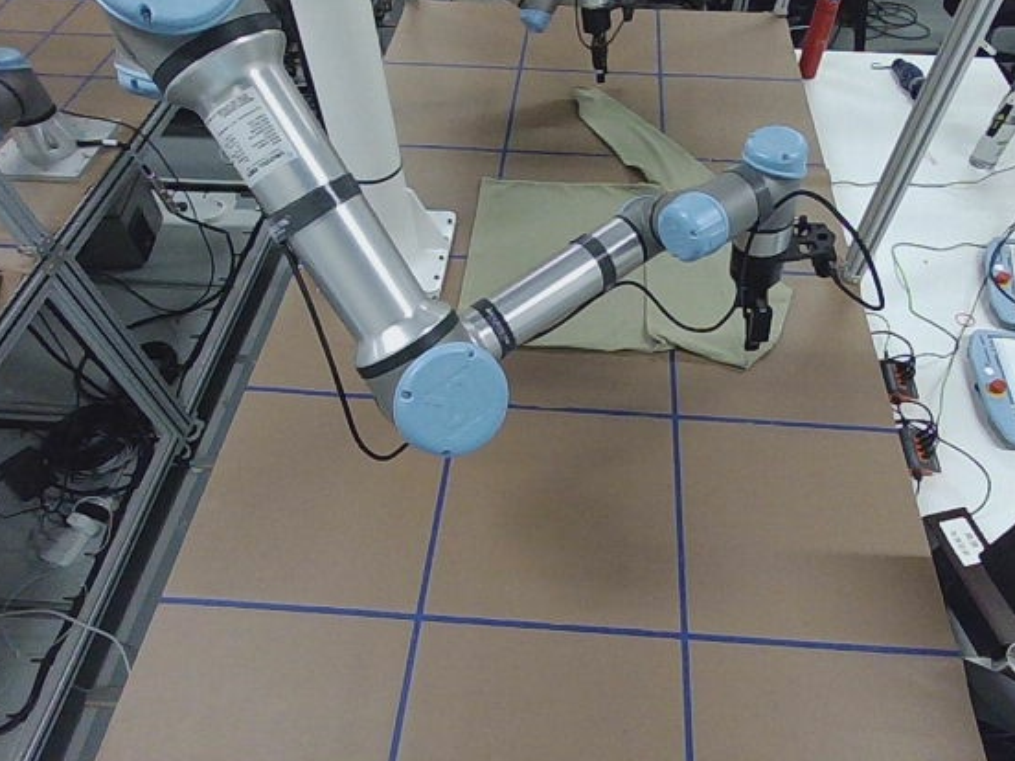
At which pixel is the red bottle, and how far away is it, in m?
(819, 35), 2.012 m
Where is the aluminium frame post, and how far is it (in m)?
(969, 26), 1.015 m
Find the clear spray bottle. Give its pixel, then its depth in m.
(995, 135), 1.824 m
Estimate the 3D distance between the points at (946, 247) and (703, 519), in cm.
108.0
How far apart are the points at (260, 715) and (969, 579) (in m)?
1.101
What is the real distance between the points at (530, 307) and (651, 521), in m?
0.451
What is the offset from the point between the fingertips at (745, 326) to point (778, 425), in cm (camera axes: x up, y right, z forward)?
-15.5, 10.6, 16.1
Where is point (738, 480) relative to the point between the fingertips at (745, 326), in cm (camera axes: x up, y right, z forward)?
-24.9, 1.5, 9.4
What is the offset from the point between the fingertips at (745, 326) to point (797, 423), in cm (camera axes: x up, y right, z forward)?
-15.2, 14.2, 16.8
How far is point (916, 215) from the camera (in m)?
1.732
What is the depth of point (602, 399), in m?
1.260
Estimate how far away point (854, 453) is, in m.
1.192
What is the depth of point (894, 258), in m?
1.641
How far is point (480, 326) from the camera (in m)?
0.827
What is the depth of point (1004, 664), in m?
1.049
